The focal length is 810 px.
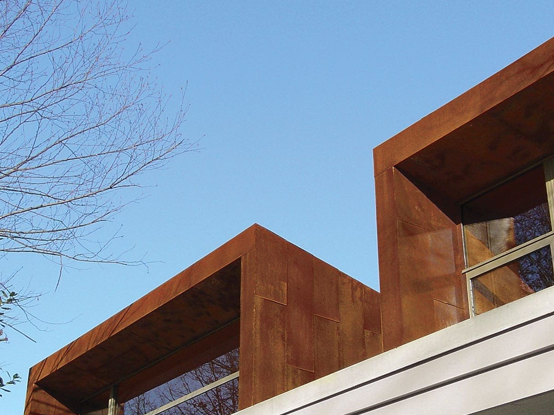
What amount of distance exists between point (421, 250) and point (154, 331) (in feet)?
11.2

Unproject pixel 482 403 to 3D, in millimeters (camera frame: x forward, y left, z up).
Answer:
(3533, -893, -853)

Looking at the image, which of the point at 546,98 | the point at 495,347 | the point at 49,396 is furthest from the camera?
the point at 49,396

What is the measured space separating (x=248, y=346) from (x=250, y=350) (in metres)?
0.05

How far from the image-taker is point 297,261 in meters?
7.63

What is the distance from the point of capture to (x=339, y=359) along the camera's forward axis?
7.63m

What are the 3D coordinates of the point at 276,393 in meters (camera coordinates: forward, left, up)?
(6.68, 0.01, -1.55)

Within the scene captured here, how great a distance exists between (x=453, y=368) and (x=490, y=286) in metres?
2.84

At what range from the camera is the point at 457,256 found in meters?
6.58

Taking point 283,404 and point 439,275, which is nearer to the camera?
point 283,404

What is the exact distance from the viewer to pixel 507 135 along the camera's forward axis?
6.27 metres

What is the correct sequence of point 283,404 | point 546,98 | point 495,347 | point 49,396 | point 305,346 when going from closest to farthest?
point 495,347 → point 283,404 → point 546,98 → point 305,346 → point 49,396

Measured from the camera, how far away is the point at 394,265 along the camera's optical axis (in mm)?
6109

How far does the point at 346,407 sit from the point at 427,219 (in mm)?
2762

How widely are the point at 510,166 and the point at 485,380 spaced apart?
3.29 meters

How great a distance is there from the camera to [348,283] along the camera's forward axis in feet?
27.2

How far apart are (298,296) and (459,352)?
152 inches

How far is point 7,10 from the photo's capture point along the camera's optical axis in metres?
8.30

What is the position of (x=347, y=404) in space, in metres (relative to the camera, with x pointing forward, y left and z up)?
(4.08, -0.36, -1.00)

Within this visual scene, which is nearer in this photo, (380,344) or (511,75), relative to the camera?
(511,75)

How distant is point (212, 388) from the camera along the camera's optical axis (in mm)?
7815

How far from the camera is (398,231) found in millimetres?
6255

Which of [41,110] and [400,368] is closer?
[400,368]
